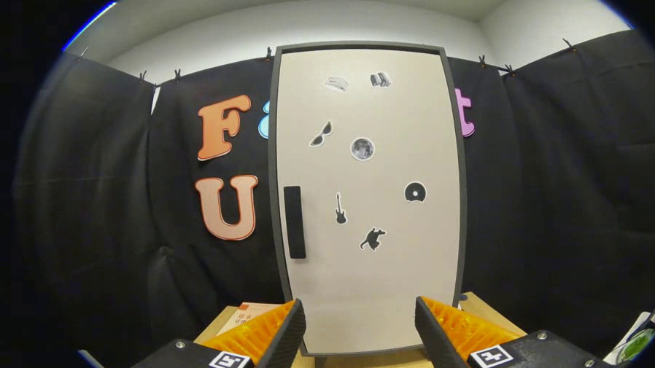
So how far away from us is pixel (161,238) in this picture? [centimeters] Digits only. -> 94
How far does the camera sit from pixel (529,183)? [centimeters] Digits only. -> 86
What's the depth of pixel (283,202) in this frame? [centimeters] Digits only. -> 42
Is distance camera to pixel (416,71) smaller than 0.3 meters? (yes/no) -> no
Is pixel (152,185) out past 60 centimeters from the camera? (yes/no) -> yes
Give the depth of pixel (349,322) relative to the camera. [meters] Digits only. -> 0.41
